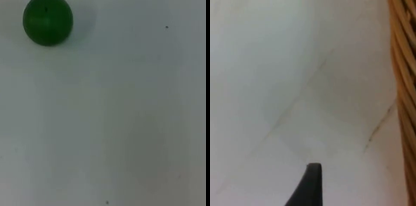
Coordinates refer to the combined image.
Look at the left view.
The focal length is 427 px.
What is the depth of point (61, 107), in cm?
37.7
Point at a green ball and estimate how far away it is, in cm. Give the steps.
Location: (47, 19)
Edges: (22, 19), (73, 19)
Apparent size = 73 - 22 = 51 px
Real size ≈ 4.3 cm
Depth = focal length · real size / apparent size = 427 · 4.3 / 51 = 36.0 cm
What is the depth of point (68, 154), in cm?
36.5
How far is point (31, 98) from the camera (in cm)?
38.0
